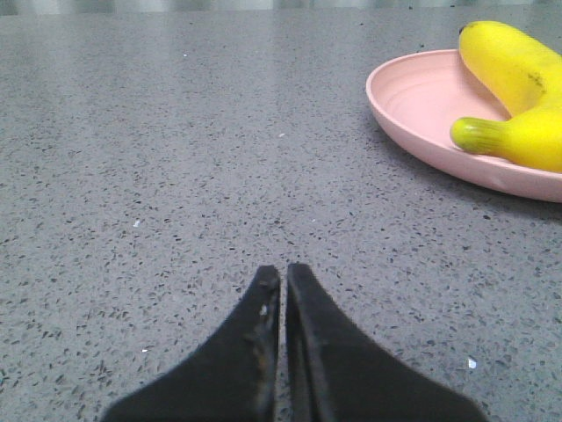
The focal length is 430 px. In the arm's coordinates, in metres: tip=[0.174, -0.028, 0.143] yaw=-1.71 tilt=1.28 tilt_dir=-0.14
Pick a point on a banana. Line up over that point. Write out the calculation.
Banana: pixel (518, 96)
Where the gripper would land: (275, 397)
Gap right in the image: about 0.152 m
Gap up in the image: about 0.184 m
Image right, in the arm's axes = (cos(yaw), sin(yaw)) = (cos(-1.71), sin(-1.71)) = (-0.139, -0.990)
Image up, in the arm's axes = (-sin(yaw), cos(yaw)) = (0.990, -0.139)
Move = gap right * image right + gap up * image up = 0.152 * (-0.139, -0.990) + 0.184 * (0.990, -0.139) = (0.161, -0.176) m
Goal = tip + move = (0.174, -0.028) + (0.161, -0.176) = (0.335, -0.204) m
Length of the move = sqrt(0.161^2 + (-0.176)^2) = 0.239 m
Lined up before moving (within 0.02 m)? 0.239 >= 0.02, so no
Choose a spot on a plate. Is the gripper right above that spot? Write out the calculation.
Plate: pixel (421, 96)
Where the gripper would land: (275, 397)
Gap right in the image: about 0.111 m
Gap up in the image: about 0.239 m
Image right, in the arm's axes = (cos(yaw), sin(yaw)) = (cos(-1.71), sin(-1.71)) = (-0.139, -0.990)
Image up, in the arm's axes = (-sin(yaw), cos(yaw)) = (0.990, -0.139)
Move = gap right * image right + gap up * image up = 0.111 * (-0.139, -0.990) + 0.239 * (0.990, -0.139) = (0.221, -0.143) m
Goal = tip + move = (0.174, -0.028) + (0.221, -0.143) = (0.395, -0.171) m
Length of the move = sqrt(0.221^2 + (-0.143)^2) = 0.263 m
Lined up (within 0.02 m)? 0.263 >= 0.02, so no
